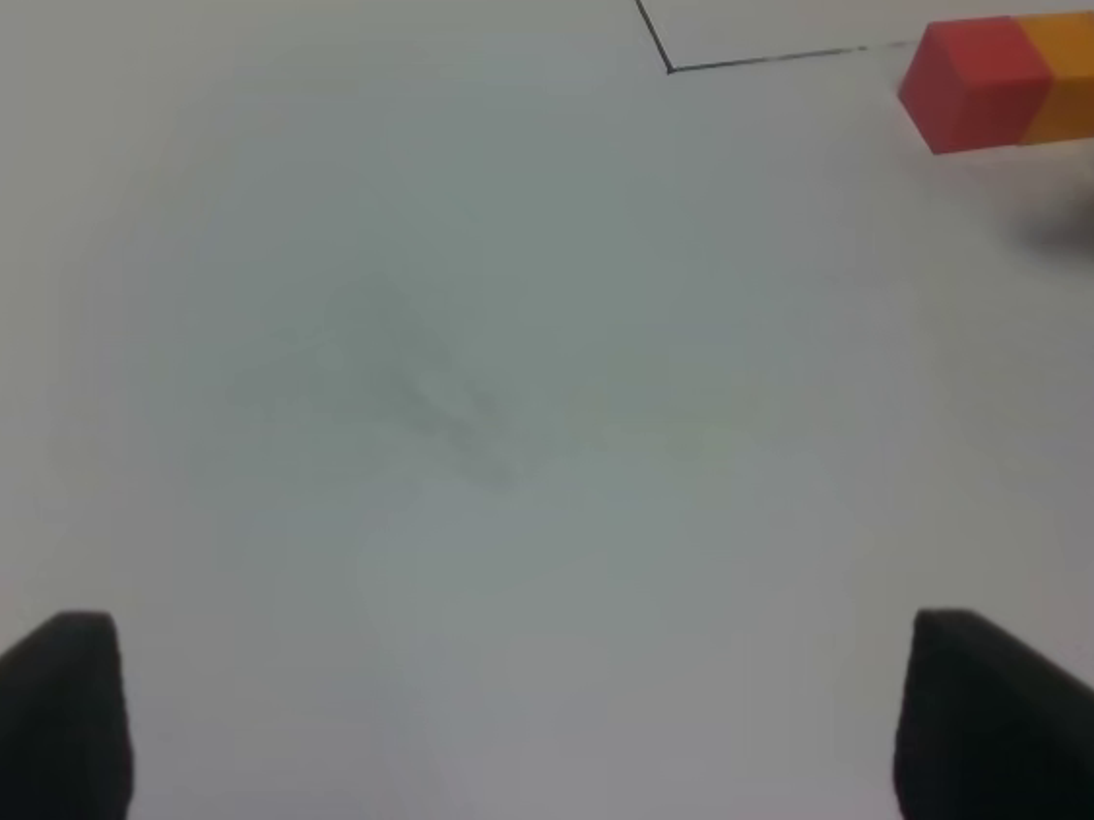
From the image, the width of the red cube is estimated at 5.6 centimetres.
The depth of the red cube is 42.8 centimetres.
